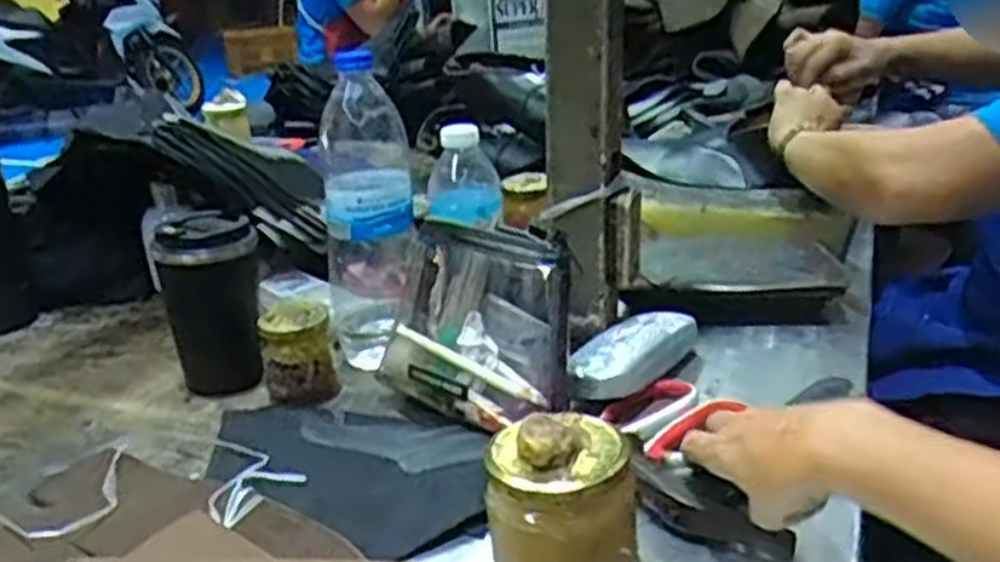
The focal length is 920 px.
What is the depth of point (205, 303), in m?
0.755
